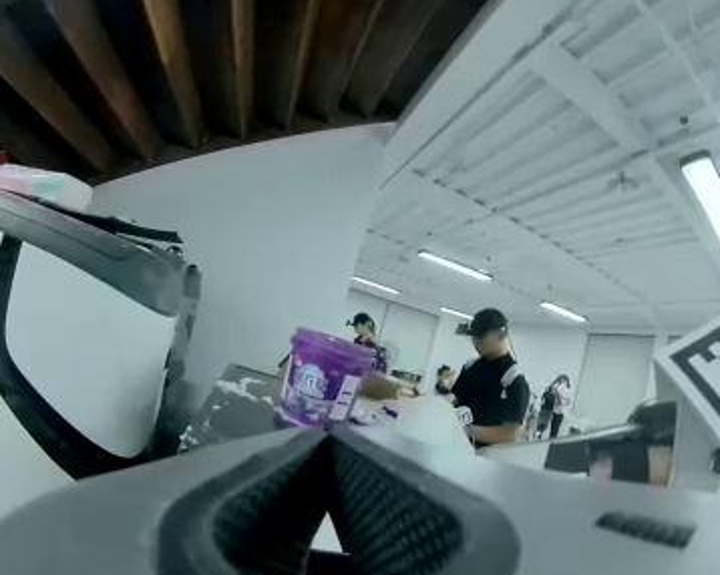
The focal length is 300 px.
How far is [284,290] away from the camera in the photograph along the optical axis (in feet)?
5.98

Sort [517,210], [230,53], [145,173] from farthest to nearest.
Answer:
[517,210] > [145,173] > [230,53]

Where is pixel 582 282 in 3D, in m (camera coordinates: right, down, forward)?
(3.176, -0.053, 3.917)

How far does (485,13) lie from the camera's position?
3.351ft

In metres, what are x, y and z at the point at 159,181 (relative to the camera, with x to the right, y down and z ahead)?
(-1.140, -0.612, 1.462)

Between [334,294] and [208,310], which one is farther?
[334,294]

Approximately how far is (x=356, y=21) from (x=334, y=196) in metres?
1.04

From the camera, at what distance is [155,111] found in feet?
3.79

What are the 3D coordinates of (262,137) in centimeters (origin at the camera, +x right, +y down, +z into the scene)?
(-57.3, -90.9, 164.6)

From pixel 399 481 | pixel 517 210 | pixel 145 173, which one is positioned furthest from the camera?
pixel 517 210

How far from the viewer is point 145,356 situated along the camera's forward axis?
461 mm

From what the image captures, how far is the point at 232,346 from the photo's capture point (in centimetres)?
171.4

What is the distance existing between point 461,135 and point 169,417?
8.604 feet

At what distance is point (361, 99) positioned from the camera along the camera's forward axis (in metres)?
1.72

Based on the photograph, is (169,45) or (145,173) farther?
(145,173)

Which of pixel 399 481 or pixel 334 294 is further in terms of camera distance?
pixel 334 294

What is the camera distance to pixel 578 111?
154.0 cm

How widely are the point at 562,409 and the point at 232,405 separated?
5834 millimetres

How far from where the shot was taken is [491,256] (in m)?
4.04

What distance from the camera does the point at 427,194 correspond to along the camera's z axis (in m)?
3.00

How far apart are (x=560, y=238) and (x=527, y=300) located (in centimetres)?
207.0

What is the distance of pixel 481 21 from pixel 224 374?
5.510 feet

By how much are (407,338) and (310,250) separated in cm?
371.2
